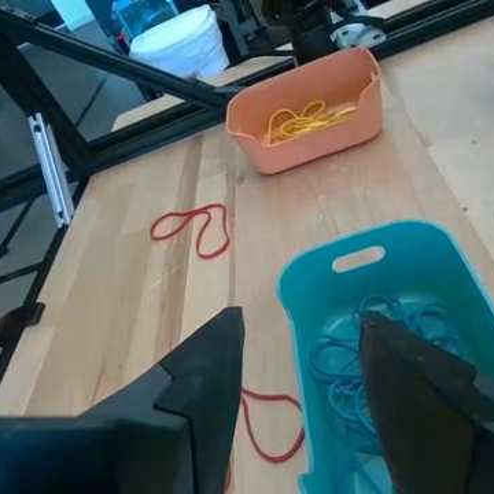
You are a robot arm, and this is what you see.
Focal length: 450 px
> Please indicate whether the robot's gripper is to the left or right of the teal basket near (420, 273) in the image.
left
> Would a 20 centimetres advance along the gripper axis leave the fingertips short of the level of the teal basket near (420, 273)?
no
